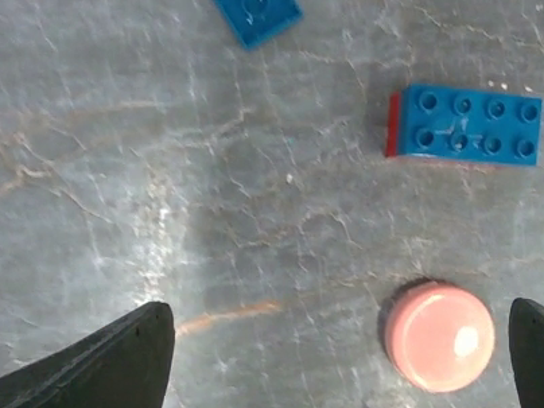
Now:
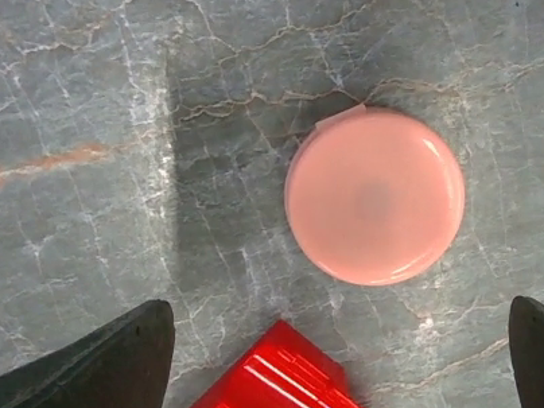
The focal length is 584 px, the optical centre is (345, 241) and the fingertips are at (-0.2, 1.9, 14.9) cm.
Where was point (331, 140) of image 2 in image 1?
[418, 300]
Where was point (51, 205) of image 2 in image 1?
[239, 338]
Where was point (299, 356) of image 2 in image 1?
out of view
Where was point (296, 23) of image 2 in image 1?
[396, 234]
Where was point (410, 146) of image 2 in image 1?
[462, 304]
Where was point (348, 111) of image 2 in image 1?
[425, 283]
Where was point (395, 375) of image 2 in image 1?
out of view
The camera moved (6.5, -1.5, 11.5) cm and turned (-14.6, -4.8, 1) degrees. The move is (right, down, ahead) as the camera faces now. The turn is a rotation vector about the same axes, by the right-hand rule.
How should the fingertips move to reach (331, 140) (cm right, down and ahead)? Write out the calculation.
In image 1: (418, 300)
Lens distortion: small
Without the rotation = (418, 300) rotated by (14.6, 4.8, -1) degrees = (469, 148)
Parallax in x = 469 − 331 = 138 px
Pixels from centre = 469 − 345 = 124 px
Depth = (focal length × move right − pixels from centre × move ahead) / parallax = (584 × 6.5 − 124 × 11.5) / 138 = (3796 − 1426) / 138 = 2370 / 138 = 17.2 cm
Right of the camera = (x − centre x) × depth / focal length = (331 − 345) × 17.2 / 584 = -0.4 cm
Down from the camera = (y − centre y) × depth / focal length = (140 − 241) × 17.2 / 584 = -3.0 cm
From the fingertips = (right, down, depth) − fingertips = (-0.4, -3.0, 17.2) − (-0.2, 1.9, 14.9) = (-0.2, -4.9, 2.3) cm
Would the fingertips close on that exact spot? no
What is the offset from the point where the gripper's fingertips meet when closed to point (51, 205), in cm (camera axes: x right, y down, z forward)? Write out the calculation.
In image 1: (239, 338)
Lens distortion: small
Without the rotation = (239, 338) rotated by (14.6, 4.8, -1) degrees = (290, 189)
Parallax in x = 290 − 51 = 239 px
Pixels from centre = 290 − 345 = -55 px
Depth = (focal length × move right − pixels from centre × move ahead) / parallax = (584 × 6.5 − (-55) × 11.5) / 239 = (3796 − (-632.5)) / 239 = 4428.5 / 239 = 18.5 cm
Right of the camera = (x − centre x) × depth / focal length = (51 − 345) × 18.5 / 584 = -9.3 cm
Down from the camera = (y − centre y) × depth / focal length = (205 − 241) × 18.5 / 584 = -1.1 cm
From the fingertips = (right, down, depth) − fingertips = (-9.3, -1.1, 18.5) − (-0.2, 1.9, 14.9) = (-9.1, -3.0, 3.6) cm
Would the fingertips close on that exact spot? no
